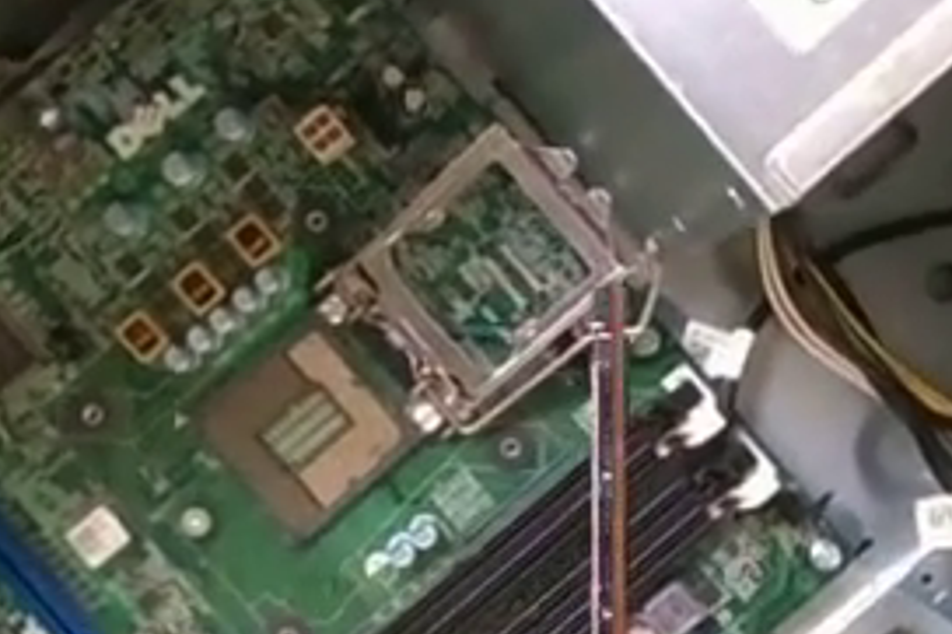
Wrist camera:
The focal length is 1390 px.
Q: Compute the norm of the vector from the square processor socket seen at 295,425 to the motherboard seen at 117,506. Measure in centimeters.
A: 5 centimeters
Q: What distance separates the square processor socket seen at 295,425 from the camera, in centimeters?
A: 35 centimeters
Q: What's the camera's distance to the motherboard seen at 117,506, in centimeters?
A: 35 centimeters
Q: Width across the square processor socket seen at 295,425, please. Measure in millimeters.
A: 43 millimeters
